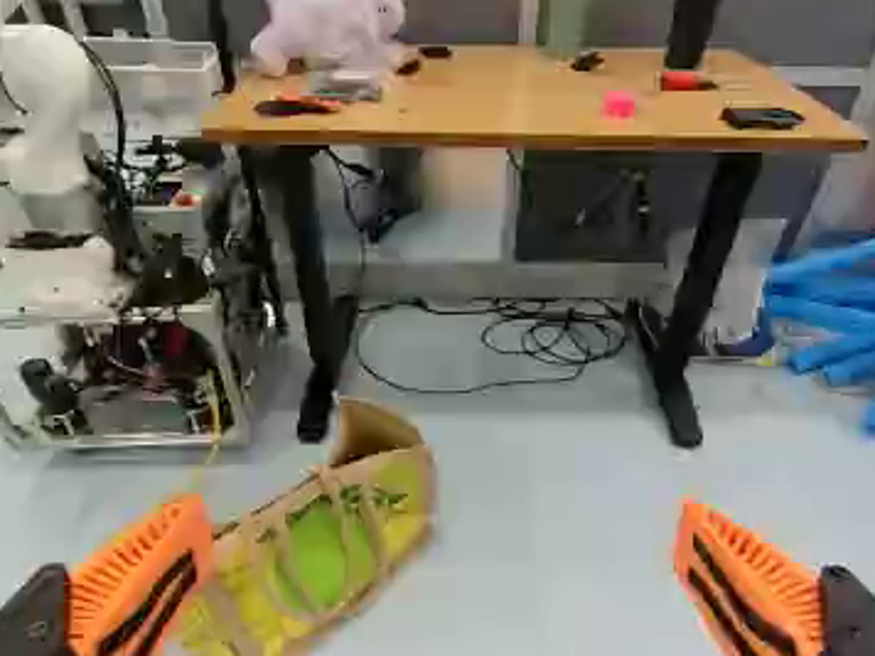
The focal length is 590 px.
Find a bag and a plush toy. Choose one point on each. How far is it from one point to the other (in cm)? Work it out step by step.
Bag: at (306, 561), depth ~ 95.6 cm
Plush toy: at (337, 28), depth ~ 108.6 cm
Offset in the image plane ~ 95.5 cm
Depth offset = 108.6 - 95.6 = 13.0 cm
Straight-line distance = sqrt(offset in the image plane**2 + depth offset**2) = sqrt(95.5**2 + 13.0**2) = 96.4 cm
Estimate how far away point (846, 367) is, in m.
1.54
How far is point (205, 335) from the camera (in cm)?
108.9
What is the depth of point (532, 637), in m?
1.03
